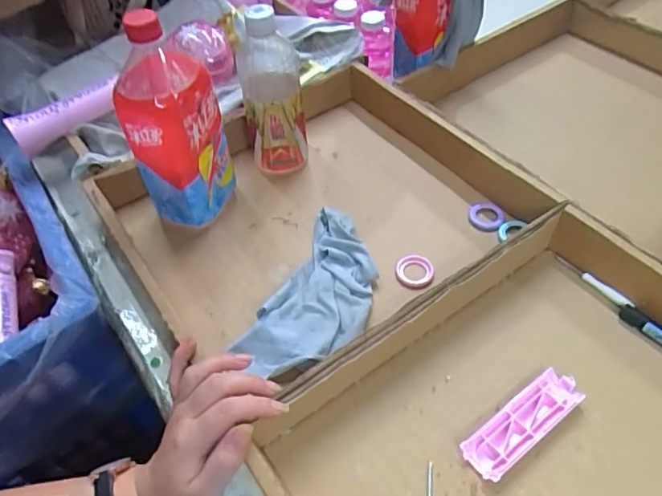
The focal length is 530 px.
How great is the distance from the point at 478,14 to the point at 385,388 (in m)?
0.516

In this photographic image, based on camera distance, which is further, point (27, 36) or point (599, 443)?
point (27, 36)

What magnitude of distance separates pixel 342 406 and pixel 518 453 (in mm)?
143

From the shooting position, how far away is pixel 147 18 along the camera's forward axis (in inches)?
17.34

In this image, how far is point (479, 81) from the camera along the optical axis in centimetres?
73.1

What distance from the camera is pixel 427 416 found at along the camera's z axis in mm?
441

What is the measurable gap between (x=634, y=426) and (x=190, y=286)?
415mm

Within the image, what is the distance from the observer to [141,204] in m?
0.611

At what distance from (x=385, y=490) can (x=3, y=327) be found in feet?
1.511

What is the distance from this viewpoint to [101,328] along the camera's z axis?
0.526 meters

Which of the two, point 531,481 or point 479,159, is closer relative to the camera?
point 531,481

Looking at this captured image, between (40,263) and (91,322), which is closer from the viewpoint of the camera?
(91,322)

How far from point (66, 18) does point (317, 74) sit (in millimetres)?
370

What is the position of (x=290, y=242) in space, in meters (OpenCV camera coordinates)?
(-0.044, -0.006, 0.574)

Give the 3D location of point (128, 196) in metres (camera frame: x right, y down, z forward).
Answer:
(-0.233, -0.060, 0.609)

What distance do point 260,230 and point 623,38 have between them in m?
0.560

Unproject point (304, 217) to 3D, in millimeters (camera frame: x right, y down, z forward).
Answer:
(-30, -34, 586)

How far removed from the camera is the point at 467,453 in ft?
1.335

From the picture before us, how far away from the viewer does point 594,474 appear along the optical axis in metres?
0.403

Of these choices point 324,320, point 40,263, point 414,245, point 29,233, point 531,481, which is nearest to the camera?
point 531,481

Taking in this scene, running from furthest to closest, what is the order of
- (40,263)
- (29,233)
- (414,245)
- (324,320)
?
(40,263) → (29,233) → (414,245) → (324,320)

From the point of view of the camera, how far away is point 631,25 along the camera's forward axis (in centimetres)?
71.0

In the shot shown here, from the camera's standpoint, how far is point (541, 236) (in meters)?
0.539
